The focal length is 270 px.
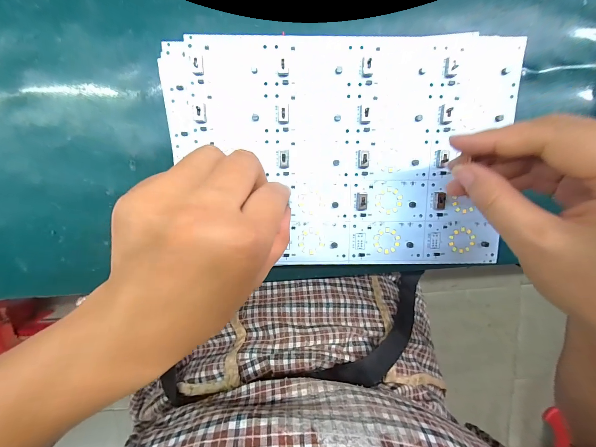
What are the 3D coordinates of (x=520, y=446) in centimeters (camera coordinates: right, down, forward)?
(84.2, 84.2, 102.3)

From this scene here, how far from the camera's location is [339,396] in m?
0.175

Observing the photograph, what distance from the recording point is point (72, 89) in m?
0.211

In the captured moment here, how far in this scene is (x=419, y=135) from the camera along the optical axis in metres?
0.203

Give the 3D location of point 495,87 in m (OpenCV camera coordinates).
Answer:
(0.143, -0.099, 0.196)

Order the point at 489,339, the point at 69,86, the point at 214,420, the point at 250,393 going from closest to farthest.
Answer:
the point at 214,420
the point at 250,393
the point at 69,86
the point at 489,339

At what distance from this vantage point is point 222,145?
0.660 feet

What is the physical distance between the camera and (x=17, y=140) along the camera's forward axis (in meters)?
0.217

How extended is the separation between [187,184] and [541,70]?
0.921ft

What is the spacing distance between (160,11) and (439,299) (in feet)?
4.408

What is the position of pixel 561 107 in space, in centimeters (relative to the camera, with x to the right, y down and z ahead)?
(21.7, -9.6, 22.3)

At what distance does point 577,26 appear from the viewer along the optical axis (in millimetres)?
212

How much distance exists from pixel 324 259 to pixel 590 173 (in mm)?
154

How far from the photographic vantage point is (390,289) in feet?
0.978

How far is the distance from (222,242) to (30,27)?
0.796 feet

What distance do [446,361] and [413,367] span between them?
4.008ft

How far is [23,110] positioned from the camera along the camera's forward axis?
0.697 feet

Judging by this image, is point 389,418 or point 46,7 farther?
point 46,7

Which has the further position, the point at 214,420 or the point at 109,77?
the point at 109,77

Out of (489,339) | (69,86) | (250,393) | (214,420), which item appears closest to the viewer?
(214,420)

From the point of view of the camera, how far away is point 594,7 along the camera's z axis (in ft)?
0.684

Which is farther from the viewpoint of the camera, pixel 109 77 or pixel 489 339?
pixel 489 339

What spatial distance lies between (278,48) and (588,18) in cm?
24.3
